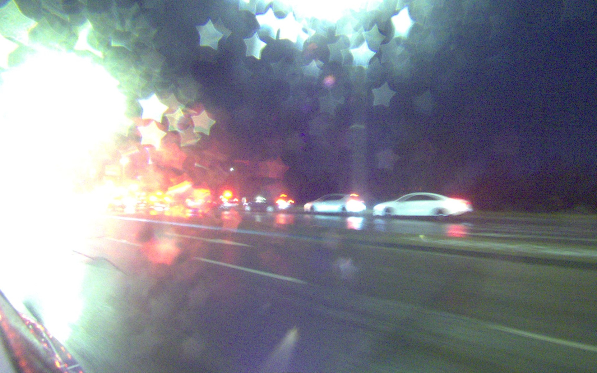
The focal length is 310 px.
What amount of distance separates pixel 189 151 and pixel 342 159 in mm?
22503

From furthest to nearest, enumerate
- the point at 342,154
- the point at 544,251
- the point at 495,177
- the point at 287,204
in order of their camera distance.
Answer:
1. the point at 495,177
2. the point at 342,154
3. the point at 287,204
4. the point at 544,251

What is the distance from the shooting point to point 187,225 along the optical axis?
14038 mm

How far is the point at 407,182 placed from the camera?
33839mm

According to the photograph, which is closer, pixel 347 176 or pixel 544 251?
pixel 544 251

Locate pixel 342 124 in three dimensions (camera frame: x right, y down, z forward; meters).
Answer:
(5.80, -7.03, 37.00)

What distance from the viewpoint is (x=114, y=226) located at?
15.6m

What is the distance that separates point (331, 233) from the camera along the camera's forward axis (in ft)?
31.4

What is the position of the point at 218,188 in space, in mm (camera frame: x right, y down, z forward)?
(-14829, 515, 60805)

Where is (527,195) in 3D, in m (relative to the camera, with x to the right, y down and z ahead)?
(37.05, 1.50, 49.20)

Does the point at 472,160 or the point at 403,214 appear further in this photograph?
the point at 472,160

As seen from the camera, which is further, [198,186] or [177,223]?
[198,186]

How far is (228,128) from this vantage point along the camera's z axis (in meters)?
38.4

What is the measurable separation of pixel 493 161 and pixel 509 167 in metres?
2.60

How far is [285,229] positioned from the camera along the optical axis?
11.0 metres

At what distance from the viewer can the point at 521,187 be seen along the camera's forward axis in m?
49.8

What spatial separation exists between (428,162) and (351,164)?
958 cm

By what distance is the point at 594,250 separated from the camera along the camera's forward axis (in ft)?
19.8

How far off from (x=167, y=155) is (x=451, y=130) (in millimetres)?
37271

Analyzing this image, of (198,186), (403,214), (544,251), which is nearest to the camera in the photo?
(544,251)

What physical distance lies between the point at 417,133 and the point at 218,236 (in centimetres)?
2314

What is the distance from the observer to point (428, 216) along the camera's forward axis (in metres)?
16.0

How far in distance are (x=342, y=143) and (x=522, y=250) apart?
3022cm
